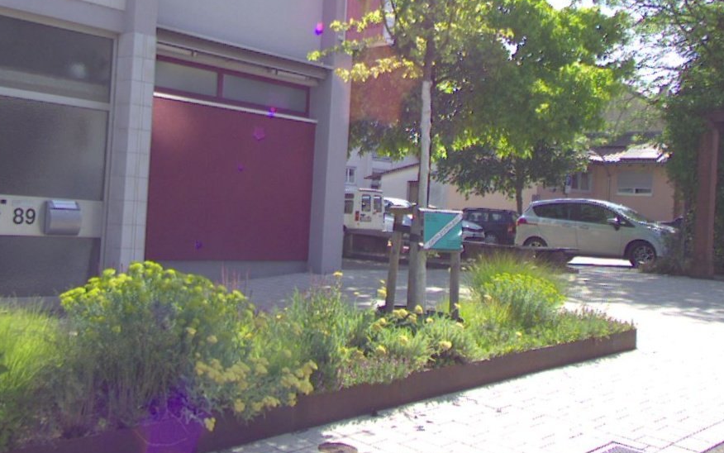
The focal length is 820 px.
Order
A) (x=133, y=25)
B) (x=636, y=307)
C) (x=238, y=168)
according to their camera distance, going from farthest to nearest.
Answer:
(x=636, y=307) > (x=238, y=168) > (x=133, y=25)

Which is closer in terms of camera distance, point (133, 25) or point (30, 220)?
point (30, 220)

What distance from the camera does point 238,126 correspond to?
1050cm

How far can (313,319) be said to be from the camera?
7063 millimetres

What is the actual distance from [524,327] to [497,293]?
1.10 ft

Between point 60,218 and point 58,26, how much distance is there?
74.6 inches

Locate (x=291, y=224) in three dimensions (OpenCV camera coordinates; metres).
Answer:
(-0.98, -0.03, 11.22)

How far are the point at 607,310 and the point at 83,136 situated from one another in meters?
6.43

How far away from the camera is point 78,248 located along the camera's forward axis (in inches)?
311

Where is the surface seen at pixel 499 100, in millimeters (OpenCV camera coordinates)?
(2315, -2120, 14860)

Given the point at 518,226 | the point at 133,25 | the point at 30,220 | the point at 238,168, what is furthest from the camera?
the point at 518,226

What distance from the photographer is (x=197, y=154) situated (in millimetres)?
9982

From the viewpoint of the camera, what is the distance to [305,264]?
11.2 metres

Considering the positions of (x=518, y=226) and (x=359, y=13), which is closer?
(x=359, y=13)

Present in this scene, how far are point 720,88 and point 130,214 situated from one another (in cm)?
1465

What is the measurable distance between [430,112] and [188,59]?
6372 mm

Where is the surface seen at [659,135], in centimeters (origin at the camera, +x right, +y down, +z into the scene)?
(549, -167, 1674)

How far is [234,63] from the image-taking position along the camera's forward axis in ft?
34.1

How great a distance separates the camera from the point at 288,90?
1128 centimetres

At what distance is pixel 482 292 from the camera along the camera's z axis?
22.9 feet

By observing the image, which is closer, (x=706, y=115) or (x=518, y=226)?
(x=706, y=115)

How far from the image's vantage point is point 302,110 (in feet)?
36.4

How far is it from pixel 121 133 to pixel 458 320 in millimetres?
4580
